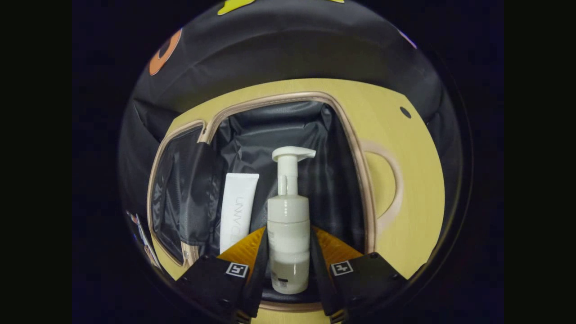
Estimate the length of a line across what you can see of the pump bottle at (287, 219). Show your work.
Real size ≈ 3.5 cm
Edges: (267, 219), (309, 221)
Size in pixels = √((309 - 267)² + (221 - 219)²) = 42 px
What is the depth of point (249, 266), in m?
0.08
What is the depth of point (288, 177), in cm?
12.6
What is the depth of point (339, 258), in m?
0.08
